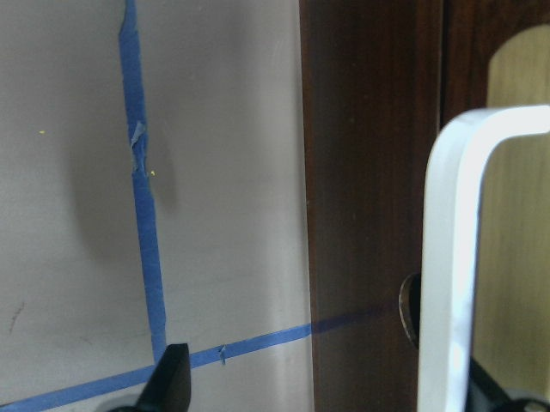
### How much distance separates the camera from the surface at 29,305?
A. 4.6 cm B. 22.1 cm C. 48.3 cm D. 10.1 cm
B. 22.1 cm

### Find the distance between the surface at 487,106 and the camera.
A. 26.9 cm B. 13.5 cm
B. 13.5 cm

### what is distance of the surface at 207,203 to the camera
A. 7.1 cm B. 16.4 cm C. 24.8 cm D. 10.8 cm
C. 24.8 cm

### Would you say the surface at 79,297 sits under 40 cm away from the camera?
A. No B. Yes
B. Yes

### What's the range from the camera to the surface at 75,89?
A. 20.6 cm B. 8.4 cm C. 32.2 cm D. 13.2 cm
A. 20.6 cm

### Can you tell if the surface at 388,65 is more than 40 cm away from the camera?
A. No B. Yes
A. No

